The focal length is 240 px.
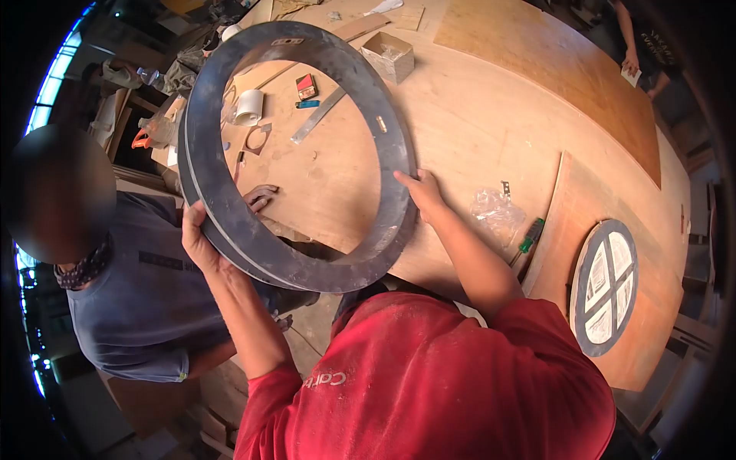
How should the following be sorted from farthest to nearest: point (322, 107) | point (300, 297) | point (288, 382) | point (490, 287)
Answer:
point (300, 297) → point (322, 107) → point (490, 287) → point (288, 382)

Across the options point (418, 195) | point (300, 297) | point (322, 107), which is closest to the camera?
point (418, 195)

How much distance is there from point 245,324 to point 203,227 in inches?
6.42

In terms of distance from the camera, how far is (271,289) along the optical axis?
30.01 inches

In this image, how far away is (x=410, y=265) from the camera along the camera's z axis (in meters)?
0.604

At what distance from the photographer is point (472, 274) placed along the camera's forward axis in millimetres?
393

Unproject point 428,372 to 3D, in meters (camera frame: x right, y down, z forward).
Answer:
(0.060, 0.135, 0.205)

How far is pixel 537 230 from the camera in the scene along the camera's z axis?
50.5cm

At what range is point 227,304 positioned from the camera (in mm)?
293

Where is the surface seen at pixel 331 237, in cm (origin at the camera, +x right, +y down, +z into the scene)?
(-10.0, -0.2, 63.6)

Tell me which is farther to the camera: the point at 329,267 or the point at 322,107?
the point at 322,107

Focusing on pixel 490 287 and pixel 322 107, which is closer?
pixel 490 287

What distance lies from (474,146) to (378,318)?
1.659ft

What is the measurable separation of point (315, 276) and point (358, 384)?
0.143 meters

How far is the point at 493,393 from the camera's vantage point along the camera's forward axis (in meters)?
0.149

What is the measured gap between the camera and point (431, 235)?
1.912 ft

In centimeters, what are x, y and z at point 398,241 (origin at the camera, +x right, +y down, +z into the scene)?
(5.8, 0.6, 45.7)

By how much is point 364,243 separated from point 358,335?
0.202 metres

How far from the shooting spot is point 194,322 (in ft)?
1.377

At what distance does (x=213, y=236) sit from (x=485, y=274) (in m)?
0.420

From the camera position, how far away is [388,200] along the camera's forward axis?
53.6 cm

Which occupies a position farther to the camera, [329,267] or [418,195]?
[418,195]

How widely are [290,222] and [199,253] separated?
427 millimetres
